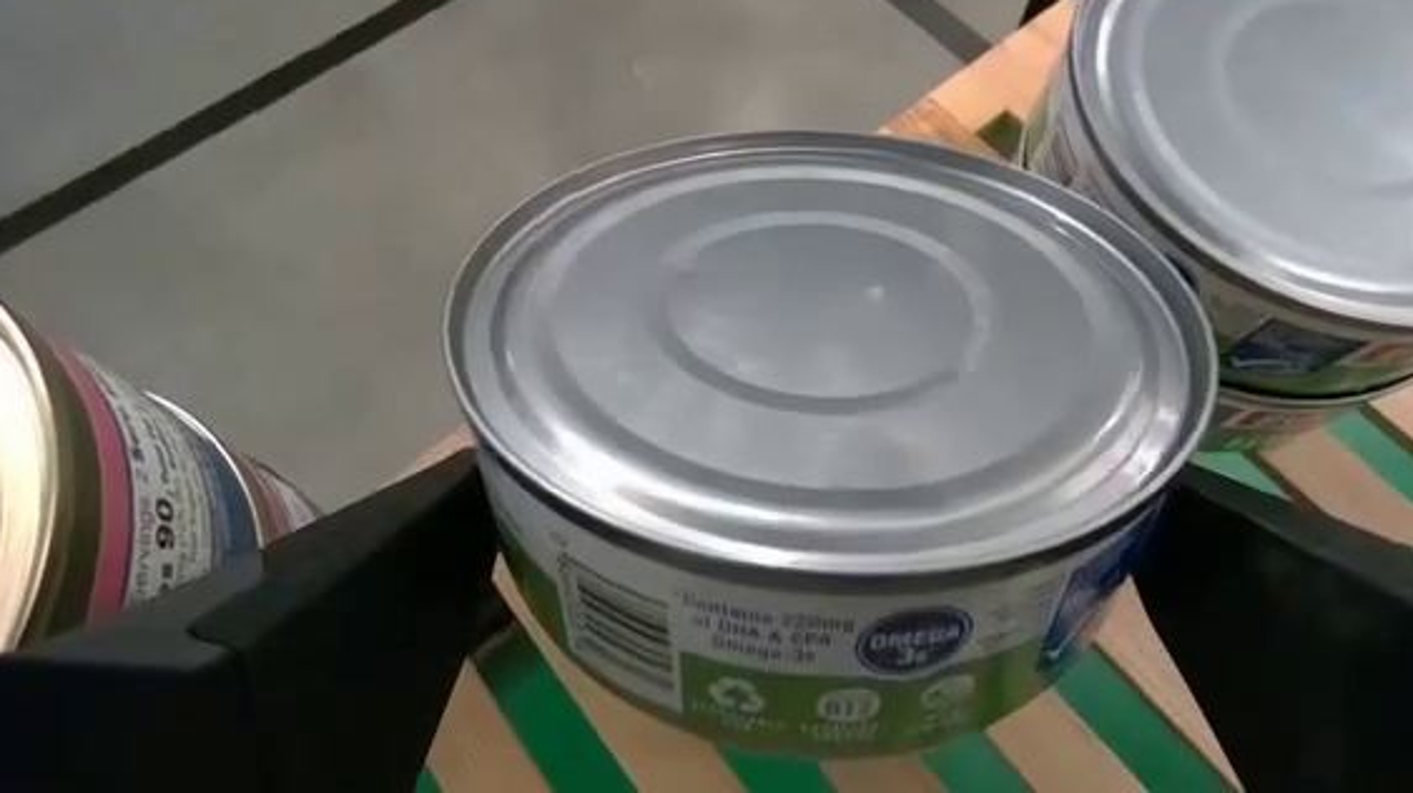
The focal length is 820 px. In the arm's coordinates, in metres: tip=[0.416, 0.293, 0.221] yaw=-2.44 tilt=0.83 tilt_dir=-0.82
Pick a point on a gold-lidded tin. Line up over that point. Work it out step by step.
Gold-lidded tin: at (99, 503)
Spot straight below the gripper: (819, 490)
Gap right in the picture ≈ -0.083 m
Gap up in the picture ≈ -0.007 m
Picture right, in the arm's axes = (cos(yaw), sin(yaw)) = (cos(-2.44), sin(-2.44)) = (-0.764, -0.645)
Picture up, in the arm's axes = (-sin(yaw), cos(yaw)) = (0.645, -0.764)
Move = gap right × picture right + gap up × picture up = -0.083 × (-0.764, -0.645) + (-0.007) × (0.645, -0.764) = (0.059, 0.059) m
New position = tip + move = (0.416, 0.293) + (0.059, 0.059) = (0.475, 0.352) m
Length of the move = √(0.059² + 0.059²) = 0.083 m
Lined up before the move (within 0.02 m)? 0.083 ≥ 0.02, so no
